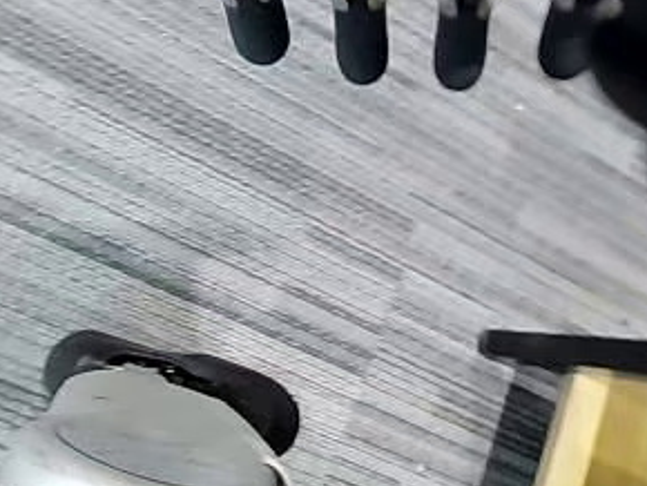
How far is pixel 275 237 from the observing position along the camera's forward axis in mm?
565

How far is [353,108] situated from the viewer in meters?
0.585

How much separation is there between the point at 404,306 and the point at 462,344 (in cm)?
6.3

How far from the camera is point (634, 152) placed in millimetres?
653

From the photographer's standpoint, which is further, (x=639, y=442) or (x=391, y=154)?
(x=391, y=154)

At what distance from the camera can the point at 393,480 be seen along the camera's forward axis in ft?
1.888

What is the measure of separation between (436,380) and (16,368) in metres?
0.305

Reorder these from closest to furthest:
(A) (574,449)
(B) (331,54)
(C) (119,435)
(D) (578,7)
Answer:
1. (D) (578,7)
2. (C) (119,435)
3. (A) (574,449)
4. (B) (331,54)

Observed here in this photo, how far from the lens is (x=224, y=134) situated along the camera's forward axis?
55.9 centimetres

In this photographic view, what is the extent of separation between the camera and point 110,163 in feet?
1.777

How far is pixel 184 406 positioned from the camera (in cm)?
34.1

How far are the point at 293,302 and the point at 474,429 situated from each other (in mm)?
192

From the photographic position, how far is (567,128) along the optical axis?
2.082 feet

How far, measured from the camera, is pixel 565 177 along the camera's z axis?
63.2cm

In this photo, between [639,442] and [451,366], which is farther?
[451,366]

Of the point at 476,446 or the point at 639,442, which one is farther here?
the point at 476,446

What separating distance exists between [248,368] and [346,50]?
40.8cm

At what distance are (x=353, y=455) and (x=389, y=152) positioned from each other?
0.248 metres

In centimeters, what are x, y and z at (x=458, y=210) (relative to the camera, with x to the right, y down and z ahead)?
(11.8, -2.8, 60.2)

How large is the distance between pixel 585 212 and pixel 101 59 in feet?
1.424

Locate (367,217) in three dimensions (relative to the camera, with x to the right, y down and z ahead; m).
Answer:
(0.036, -0.021, 0.583)

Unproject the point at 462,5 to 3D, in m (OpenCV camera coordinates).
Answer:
(0.030, -0.052, 0.145)

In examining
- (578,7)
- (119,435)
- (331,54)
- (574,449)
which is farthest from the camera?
(331,54)
